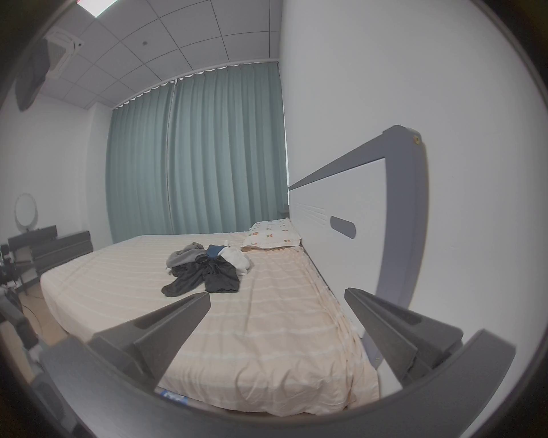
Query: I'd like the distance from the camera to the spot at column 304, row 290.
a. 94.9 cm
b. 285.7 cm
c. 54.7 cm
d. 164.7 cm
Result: c
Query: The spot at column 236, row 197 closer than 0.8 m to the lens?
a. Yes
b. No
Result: b
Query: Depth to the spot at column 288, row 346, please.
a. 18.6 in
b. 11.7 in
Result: b
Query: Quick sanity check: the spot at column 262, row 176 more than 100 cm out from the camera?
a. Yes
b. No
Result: a
